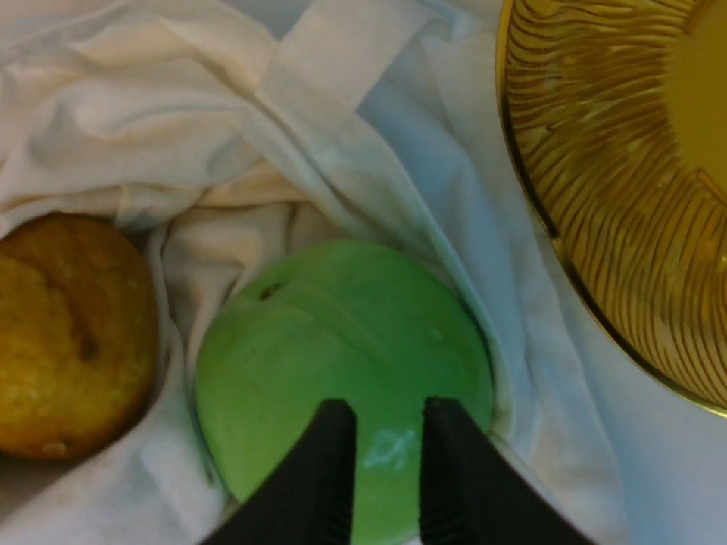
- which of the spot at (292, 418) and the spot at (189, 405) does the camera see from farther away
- The spot at (189, 405).
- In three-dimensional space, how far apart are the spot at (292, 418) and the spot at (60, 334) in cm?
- 6 cm.
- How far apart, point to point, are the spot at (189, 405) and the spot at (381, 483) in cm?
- 6 cm.
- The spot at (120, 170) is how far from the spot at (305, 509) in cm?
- 13 cm.
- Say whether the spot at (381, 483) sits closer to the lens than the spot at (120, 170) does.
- Yes.
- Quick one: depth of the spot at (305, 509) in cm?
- 8 cm.
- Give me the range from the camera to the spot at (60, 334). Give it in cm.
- 17 cm.
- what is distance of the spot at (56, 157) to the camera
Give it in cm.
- 18 cm.
